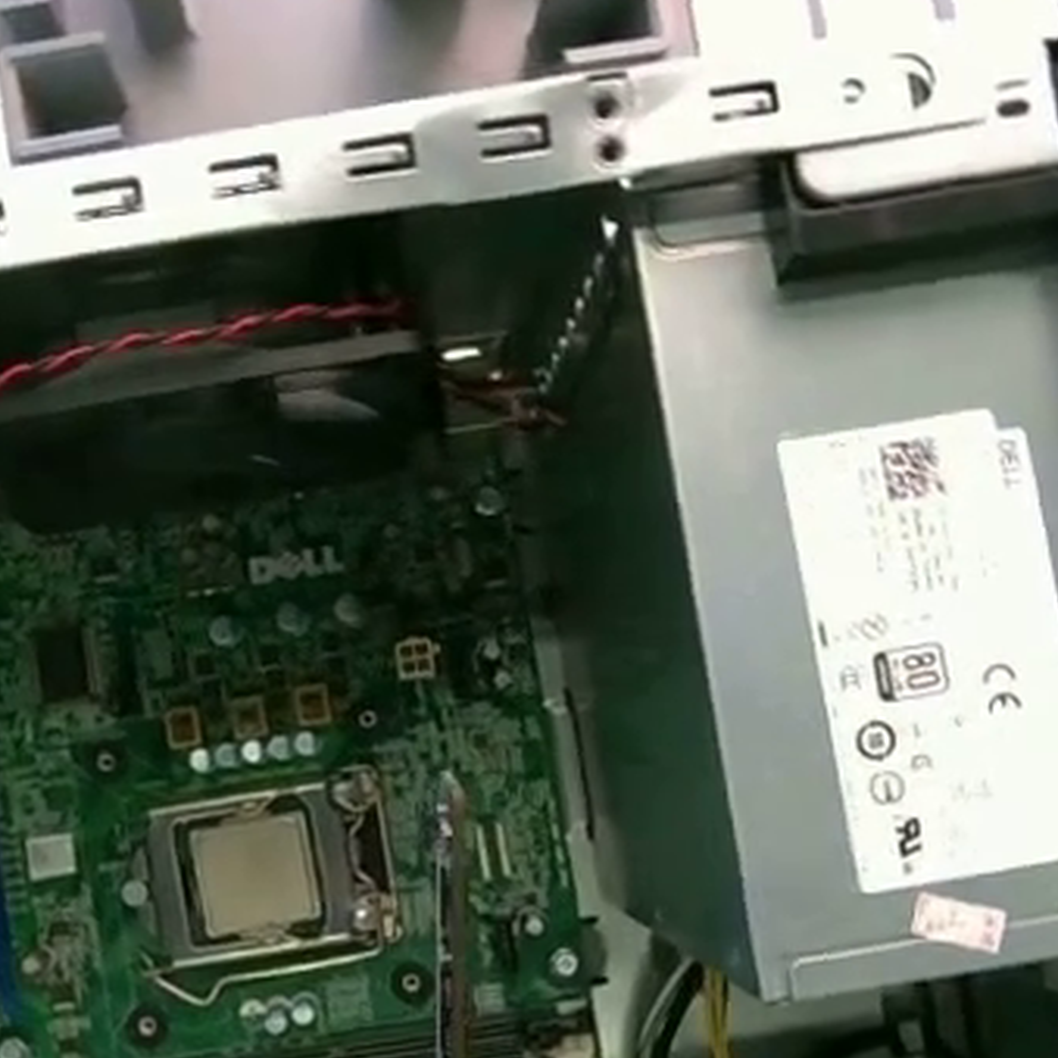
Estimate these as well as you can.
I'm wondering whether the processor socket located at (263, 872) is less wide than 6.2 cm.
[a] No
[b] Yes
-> b
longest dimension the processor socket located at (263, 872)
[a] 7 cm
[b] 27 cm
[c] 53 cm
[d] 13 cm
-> a
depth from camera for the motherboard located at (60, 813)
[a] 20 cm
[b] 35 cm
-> b
